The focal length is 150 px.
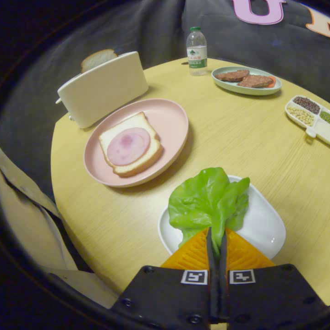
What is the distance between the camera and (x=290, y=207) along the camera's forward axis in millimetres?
145

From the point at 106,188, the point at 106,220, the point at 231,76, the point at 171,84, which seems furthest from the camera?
the point at 171,84

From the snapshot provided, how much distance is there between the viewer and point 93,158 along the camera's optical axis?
0.897 ft

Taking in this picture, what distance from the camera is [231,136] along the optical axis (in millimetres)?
241

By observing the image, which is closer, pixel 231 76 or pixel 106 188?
pixel 106 188

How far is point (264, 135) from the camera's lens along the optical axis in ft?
0.73

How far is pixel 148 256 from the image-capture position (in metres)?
0.17

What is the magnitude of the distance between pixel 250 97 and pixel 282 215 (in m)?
0.31

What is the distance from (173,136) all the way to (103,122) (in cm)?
17.4

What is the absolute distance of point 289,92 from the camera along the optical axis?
27.3 cm

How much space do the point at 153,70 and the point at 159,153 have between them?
0.58 metres

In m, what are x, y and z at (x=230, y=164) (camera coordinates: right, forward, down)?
(0.099, 0.212, -0.001)

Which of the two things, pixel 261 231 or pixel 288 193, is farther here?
pixel 288 193

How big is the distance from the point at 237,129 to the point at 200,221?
0.21 m

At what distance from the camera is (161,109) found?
298mm

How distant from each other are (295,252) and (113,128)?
1.286 feet

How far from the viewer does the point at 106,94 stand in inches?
12.66

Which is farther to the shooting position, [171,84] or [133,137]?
[171,84]

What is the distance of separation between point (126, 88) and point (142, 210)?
335 millimetres

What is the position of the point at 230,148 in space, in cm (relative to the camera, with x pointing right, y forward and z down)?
(10.6, 22.9, -3.3)

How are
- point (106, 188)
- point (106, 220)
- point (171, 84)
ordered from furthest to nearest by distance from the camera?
point (171, 84) → point (106, 188) → point (106, 220)

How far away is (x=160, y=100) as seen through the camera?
29.0 centimetres

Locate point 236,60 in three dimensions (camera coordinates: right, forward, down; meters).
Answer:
(0.270, 0.498, -0.591)
